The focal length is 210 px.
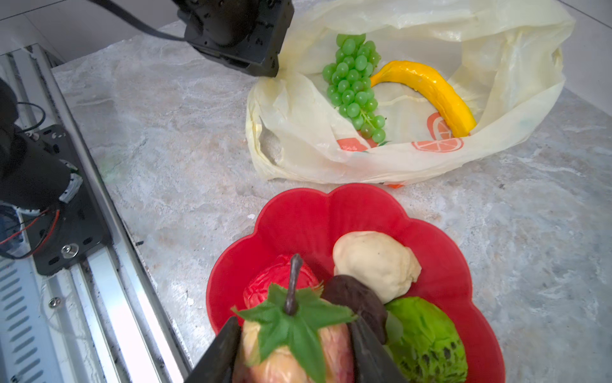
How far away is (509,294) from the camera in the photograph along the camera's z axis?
0.248 meters

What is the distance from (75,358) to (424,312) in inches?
13.12

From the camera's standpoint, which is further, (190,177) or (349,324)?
(190,177)

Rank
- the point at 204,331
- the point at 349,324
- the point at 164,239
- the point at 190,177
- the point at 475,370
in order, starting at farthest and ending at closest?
the point at 190,177
the point at 164,239
the point at 204,331
the point at 475,370
the point at 349,324

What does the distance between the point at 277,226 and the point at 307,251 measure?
0.162 feet

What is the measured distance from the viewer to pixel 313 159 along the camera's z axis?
24.5 centimetres

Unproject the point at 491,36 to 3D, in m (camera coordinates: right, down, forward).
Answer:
(0.232, -0.187, 0.254)

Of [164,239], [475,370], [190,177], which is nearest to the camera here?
[475,370]

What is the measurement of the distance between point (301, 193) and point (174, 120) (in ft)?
0.813

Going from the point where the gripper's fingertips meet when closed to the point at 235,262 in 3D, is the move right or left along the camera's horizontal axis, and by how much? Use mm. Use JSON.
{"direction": "left", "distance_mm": 58}

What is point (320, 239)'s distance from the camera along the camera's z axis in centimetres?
25.6

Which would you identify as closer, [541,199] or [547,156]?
[541,199]

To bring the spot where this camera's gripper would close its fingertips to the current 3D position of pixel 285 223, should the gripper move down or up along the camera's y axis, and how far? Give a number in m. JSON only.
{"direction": "up", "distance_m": 0.031}

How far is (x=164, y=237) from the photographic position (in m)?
0.264

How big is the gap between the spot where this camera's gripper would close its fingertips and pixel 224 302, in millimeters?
128

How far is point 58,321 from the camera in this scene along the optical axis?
0.741 ft

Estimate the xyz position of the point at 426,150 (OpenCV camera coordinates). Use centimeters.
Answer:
(14.3, -5.6, 23.4)

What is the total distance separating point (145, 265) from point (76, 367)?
0.101m

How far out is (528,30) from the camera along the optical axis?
23.6cm

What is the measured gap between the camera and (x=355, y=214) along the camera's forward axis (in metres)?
0.249

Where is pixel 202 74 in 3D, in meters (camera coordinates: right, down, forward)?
(-0.165, -0.217, 0.381)

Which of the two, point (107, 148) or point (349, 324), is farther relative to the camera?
point (107, 148)

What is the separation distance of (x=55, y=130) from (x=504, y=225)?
63.4 cm

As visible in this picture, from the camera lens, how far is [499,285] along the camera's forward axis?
252mm

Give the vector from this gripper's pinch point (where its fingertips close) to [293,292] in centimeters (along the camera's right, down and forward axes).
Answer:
(0.0, -2.0, -1.5)

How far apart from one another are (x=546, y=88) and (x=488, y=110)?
0.161 feet

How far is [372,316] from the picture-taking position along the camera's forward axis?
0.150 metres
